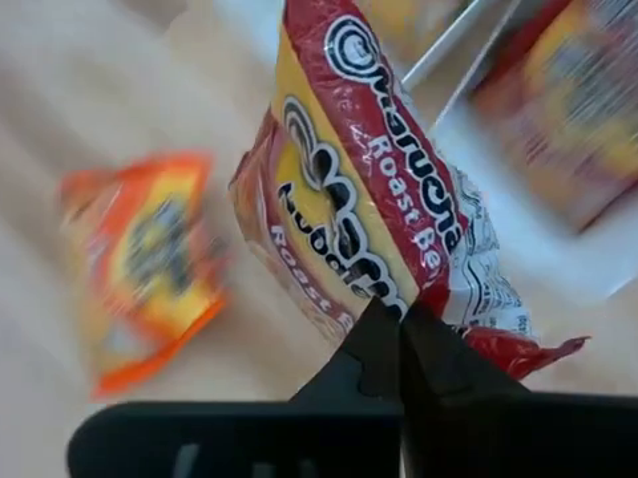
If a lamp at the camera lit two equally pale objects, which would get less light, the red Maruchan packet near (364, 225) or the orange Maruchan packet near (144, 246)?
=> The orange Maruchan packet
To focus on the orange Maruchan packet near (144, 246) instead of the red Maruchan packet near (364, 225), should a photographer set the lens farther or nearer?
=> Farther
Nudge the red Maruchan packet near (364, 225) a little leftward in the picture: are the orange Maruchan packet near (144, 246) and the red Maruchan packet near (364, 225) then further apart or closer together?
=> Closer together
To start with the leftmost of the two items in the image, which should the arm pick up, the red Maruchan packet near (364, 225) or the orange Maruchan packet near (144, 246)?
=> The orange Maruchan packet
